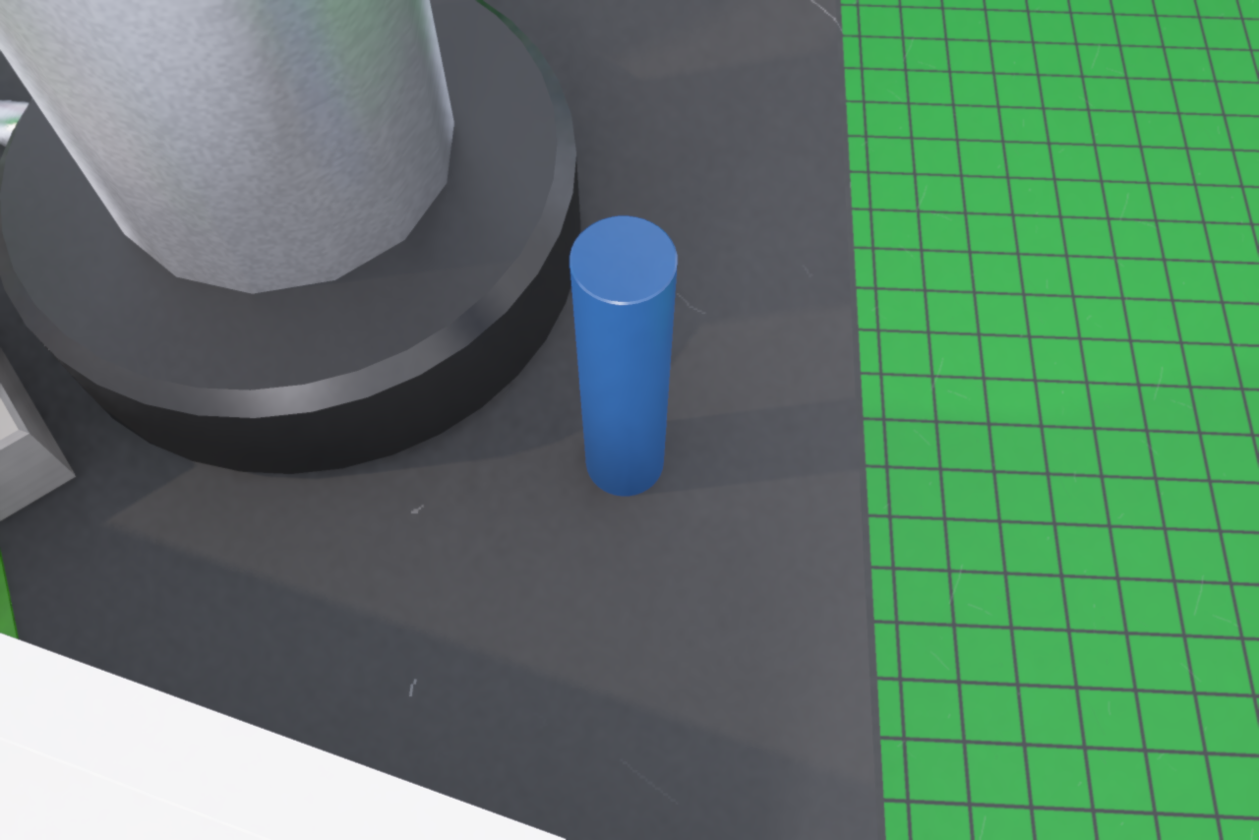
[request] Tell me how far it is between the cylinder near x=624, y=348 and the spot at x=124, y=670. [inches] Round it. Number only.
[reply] 5
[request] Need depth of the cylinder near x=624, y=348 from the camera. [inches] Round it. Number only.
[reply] 7
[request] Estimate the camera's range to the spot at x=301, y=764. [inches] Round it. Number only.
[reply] 6
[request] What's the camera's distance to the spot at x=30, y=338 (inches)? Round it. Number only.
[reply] 10
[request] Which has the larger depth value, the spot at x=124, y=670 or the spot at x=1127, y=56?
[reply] spot at x=1127, y=56
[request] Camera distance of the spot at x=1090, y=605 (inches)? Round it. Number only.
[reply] 35
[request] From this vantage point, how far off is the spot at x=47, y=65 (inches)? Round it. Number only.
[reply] 7
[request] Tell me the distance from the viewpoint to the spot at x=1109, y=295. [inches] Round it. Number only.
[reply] 41
